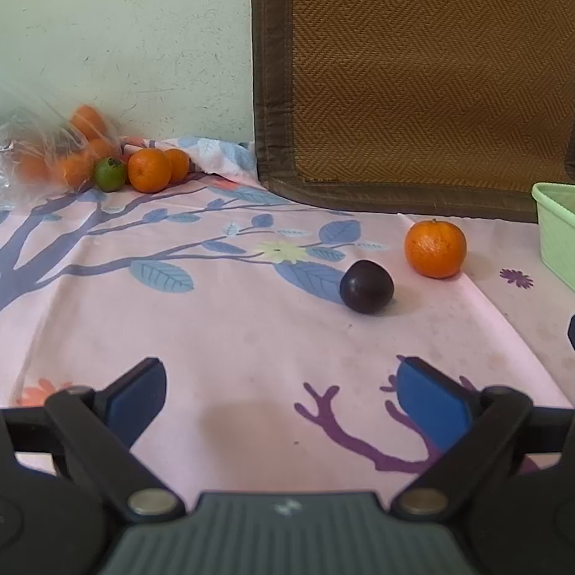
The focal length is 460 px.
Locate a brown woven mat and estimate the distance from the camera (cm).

x=421, y=44, 39.3 centimetres

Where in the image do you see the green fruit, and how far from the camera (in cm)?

x=108, y=172, 35.2 centimetres

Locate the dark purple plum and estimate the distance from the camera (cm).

x=366, y=285, 23.1 centimetres

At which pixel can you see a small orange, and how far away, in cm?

x=434, y=247, 26.6 centimetres

